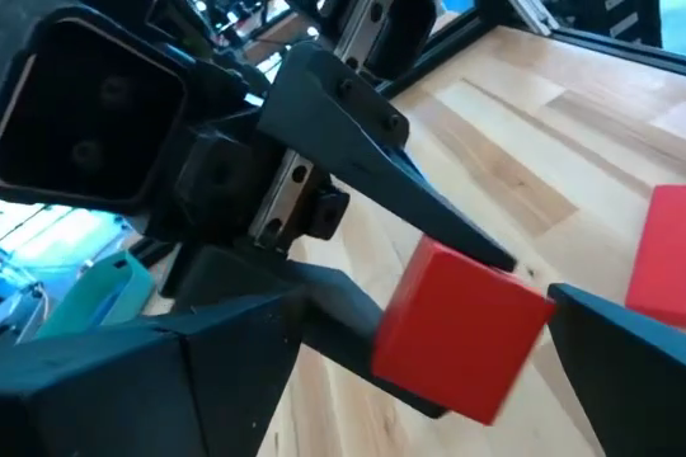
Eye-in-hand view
How far the fingers are from the cube near <464, 331>, in mm? Roughly is fine. Tell me briefly. -> Estimated at 23 mm.
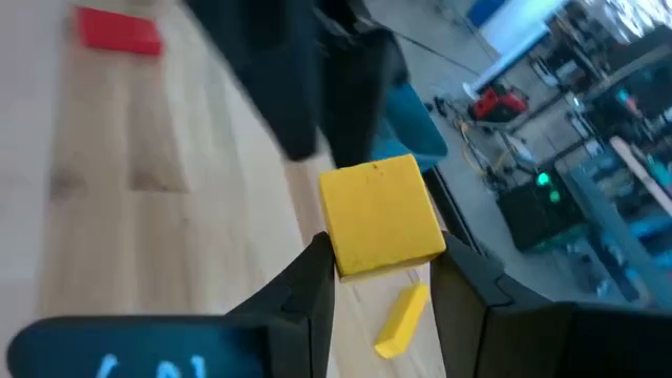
How far the fingers are from the yellow cube near <380, 213>, in mm? Roughly is fine. Tell me briefly. -> Estimated at 20 mm.
